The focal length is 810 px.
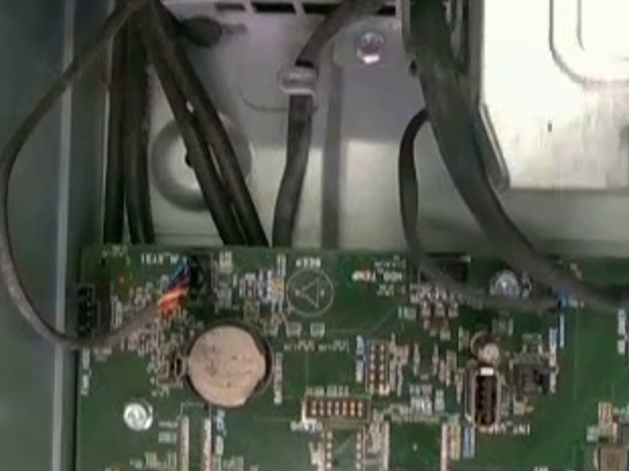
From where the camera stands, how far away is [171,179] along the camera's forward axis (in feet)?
0.75

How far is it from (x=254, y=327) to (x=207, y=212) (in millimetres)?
38

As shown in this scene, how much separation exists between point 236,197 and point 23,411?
76mm

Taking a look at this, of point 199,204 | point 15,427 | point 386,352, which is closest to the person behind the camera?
point 15,427

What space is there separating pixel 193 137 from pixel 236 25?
3.4 centimetres

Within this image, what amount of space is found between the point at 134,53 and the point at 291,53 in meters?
0.04

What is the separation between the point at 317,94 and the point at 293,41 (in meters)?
0.02

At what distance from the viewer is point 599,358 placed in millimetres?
202

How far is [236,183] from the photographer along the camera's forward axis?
8.76 inches

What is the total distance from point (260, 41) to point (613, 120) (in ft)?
0.42

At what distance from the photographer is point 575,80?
0.411ft

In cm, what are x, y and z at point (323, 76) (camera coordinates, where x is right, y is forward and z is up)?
(0.3, 22.6, 4.4)

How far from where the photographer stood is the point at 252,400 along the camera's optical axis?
0.690ft

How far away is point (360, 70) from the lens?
22.4cm

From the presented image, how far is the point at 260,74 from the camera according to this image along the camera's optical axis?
0.755 ft

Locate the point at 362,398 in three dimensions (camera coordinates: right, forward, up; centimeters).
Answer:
(1.3, 20.7, -4.2)

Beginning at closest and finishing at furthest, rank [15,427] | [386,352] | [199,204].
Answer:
[15,427] → [386,352] → [199,204]

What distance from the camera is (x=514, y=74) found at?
0.13 metres

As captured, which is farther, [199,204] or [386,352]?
[199,204]

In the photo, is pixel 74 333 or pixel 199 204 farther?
pixel 199 204

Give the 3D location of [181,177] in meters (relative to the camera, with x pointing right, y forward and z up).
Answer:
(-0.036, 0.229, 0.016)

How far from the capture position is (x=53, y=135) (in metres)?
0.20
